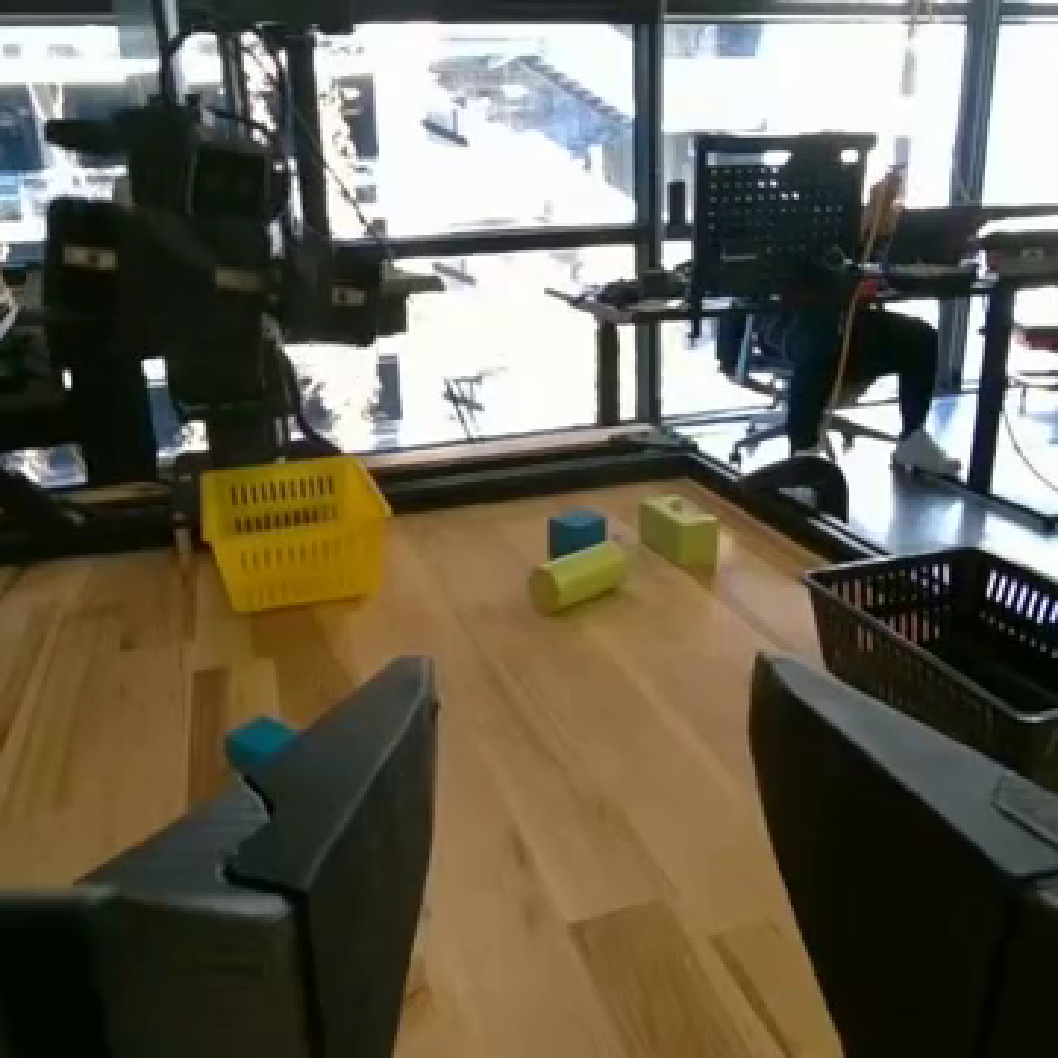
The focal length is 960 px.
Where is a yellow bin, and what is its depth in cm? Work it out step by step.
Position in the image: (310, 542)
Endpoints: (214, 544), (383, 524)
Size in the image = √((383 − 214)² + (544 − 524)²) = 170 px
Real size ≈ 10.2 cm
Distance = focal length × real size ÷ size in the image = 960 × 10.2 ÷ 170 = 57.6 cm
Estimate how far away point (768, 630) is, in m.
0.549
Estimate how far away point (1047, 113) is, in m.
4.020
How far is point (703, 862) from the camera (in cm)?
36.5
